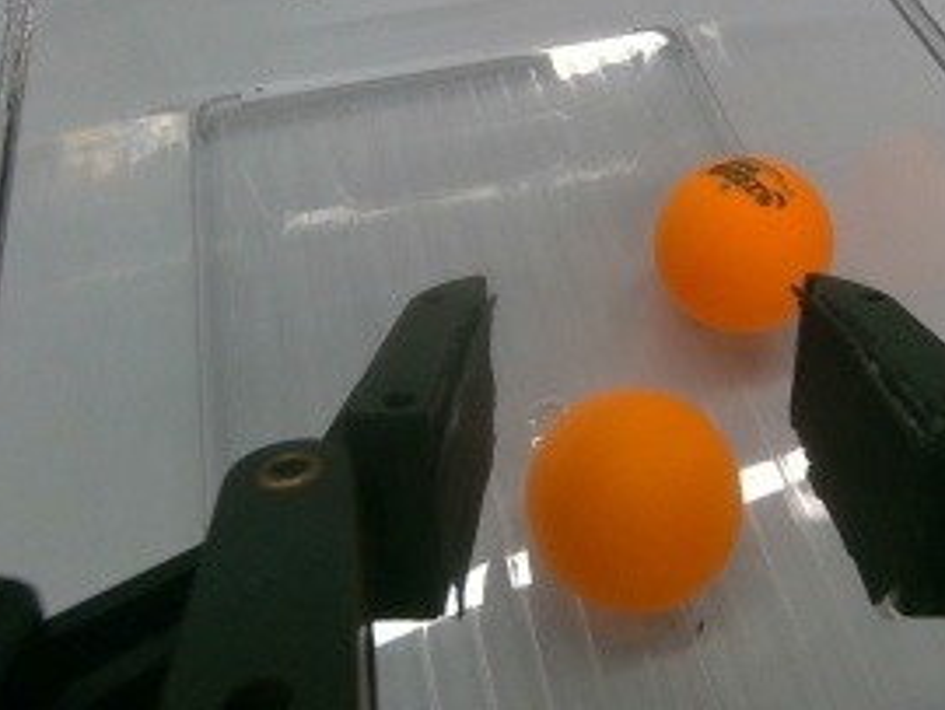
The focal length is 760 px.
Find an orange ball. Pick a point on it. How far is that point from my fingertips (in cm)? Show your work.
Where the fingertips would meet: at (635, 341), depth ~ 11.4 cm
Orange ball: at (743, 239), depth ~ 16.0 cm
Forward = object depth - fingertip depth = 16.0 - 11.4 = 4.6 cm
Right of the fingertips ~ 2.7 cm
Down from the fingertips ~ -1.8 cm
Total distance = sqrt(forward**2 + right**2 + down**2) = sqrt(4.6**2 + 2.7**2 + (-1.8)**2) = 5.6 cm
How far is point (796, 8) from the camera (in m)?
0.260
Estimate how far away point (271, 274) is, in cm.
19.8
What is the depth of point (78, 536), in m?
0.162
